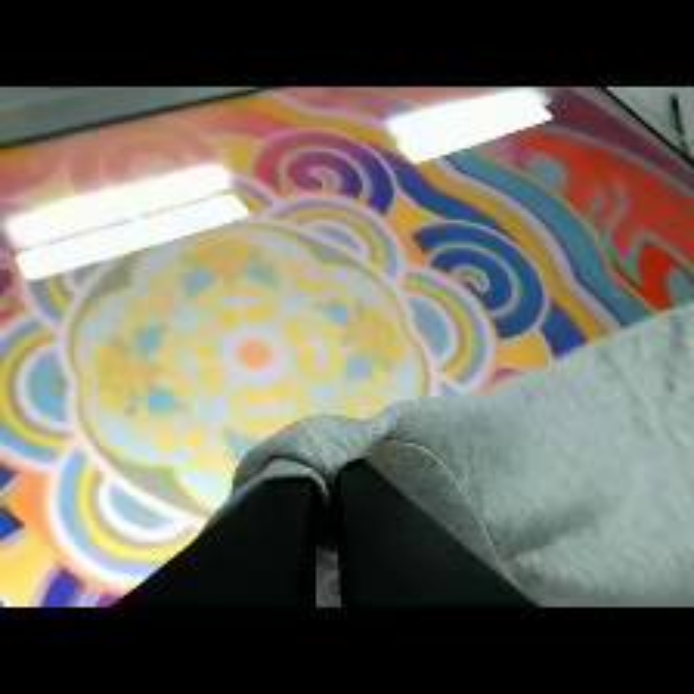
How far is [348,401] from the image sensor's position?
2.566 ft

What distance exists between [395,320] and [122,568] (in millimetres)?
401

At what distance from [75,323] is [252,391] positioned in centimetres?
20.0

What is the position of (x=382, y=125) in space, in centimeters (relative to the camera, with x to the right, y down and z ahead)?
(8.5, -33.4, 106.6)

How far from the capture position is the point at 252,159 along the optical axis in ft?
3.195

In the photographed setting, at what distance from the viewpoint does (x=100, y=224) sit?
0.864 metres

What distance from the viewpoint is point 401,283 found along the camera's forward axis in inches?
34.97

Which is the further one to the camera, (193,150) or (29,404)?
(193,150)

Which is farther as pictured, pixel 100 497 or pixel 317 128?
pixel 317 128

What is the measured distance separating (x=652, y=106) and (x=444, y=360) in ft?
2.224

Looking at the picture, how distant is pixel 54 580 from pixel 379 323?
43.0cm

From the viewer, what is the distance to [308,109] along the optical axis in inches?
41.85

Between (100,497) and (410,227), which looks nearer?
(100,497)

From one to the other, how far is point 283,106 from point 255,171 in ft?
0.519

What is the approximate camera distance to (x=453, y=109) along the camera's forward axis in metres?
1.115

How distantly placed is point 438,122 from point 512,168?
0.133 m

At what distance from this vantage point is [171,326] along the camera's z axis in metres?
0.797

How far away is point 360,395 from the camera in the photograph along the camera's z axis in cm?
78.9

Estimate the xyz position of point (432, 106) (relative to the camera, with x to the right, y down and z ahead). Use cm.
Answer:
(16.3, -37.7, 111.3)

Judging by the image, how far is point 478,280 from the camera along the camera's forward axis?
0.911 m

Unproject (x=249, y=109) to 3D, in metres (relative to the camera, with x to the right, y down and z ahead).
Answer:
(-0.104, -0.348, 1.042)
